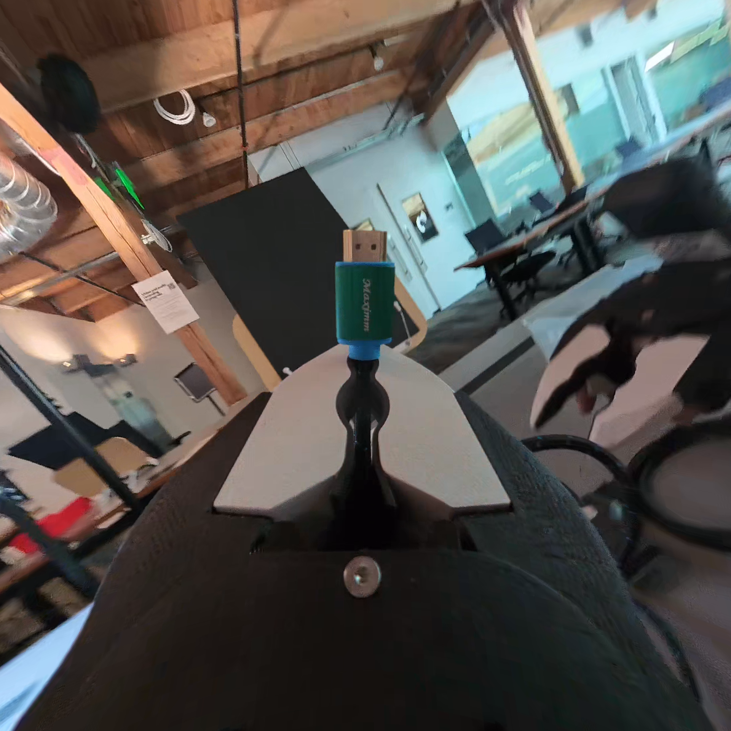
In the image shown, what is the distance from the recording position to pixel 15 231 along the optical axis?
233.6cm

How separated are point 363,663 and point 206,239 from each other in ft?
2.233

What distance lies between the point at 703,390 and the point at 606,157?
6241mm

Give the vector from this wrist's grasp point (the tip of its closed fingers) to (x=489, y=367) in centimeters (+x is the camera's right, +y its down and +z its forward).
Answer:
(28.7, 1.4, 56.5)

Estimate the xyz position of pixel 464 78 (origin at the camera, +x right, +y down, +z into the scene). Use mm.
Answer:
(1420, -4123, 4407)

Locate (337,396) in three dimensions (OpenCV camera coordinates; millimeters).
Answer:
(-9, 9, 93)

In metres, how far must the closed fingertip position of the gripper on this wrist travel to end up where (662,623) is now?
0.277

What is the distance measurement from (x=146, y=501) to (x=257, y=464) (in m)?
2.058

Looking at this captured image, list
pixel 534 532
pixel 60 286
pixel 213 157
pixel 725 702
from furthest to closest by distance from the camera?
pixel 60 286, pixel 213 157, pixel 725 702, pixel 534 532

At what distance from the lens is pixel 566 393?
0.727 ft

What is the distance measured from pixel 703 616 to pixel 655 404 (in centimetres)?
15.4

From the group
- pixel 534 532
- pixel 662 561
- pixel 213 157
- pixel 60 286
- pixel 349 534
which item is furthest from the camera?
pixel 60 286

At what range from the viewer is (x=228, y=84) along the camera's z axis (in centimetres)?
312.8

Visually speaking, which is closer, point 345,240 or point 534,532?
point 534,532

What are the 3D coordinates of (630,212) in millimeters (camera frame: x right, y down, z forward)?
(162, -94, 188)

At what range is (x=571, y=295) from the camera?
58.4 cm

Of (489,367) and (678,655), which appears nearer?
(678,655)

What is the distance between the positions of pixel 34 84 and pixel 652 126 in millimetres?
7140

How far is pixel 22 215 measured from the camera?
2228 millimetres

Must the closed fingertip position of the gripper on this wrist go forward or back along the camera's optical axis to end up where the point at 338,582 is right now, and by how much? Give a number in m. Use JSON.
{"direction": "back", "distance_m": 0.095}

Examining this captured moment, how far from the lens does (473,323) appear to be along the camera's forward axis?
372.4 cm

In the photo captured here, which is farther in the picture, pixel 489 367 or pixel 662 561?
pixel 489 367

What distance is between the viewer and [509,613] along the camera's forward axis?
45mm

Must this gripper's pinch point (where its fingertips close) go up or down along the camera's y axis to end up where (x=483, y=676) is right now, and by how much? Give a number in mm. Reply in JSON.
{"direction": "down", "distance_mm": 50}

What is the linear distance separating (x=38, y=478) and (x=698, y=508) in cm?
543.5

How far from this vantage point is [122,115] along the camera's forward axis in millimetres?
2834

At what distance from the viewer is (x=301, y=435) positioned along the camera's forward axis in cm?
8.0
